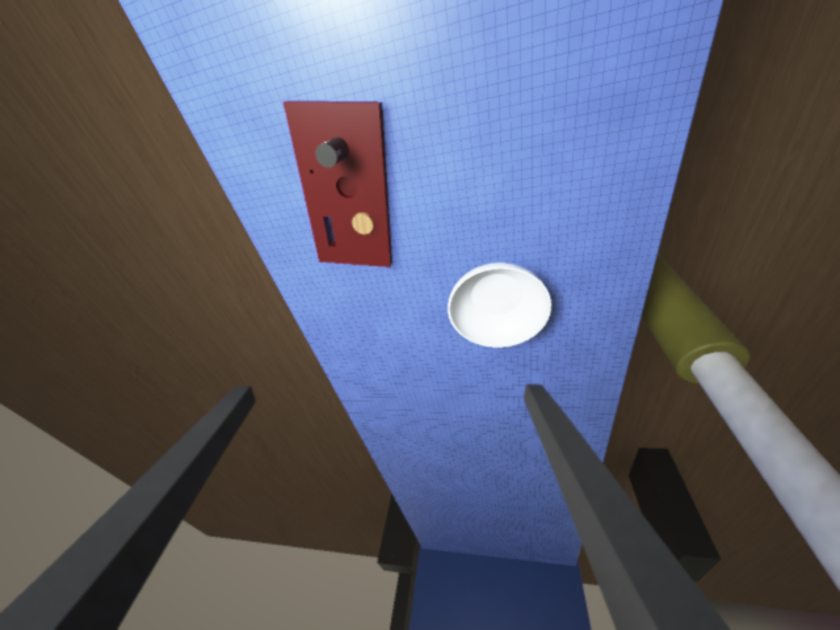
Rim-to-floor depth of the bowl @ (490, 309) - 3.8 centimeters
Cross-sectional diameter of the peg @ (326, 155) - 2.3 centimeters
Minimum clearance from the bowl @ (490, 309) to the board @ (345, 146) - 9.7 centimeters
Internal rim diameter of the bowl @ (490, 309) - 13.7 centimeters
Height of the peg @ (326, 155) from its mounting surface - 4.1 centimeters
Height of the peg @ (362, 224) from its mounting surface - 0.6 centimeters
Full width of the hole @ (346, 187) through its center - 2.7 centimeters
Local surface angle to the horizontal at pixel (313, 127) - 0°
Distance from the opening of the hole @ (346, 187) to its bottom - 1.0 centimeters
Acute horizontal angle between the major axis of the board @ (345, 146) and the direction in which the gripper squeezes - 90°
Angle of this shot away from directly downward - 39°
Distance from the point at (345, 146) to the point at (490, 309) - 30.0 centimeters
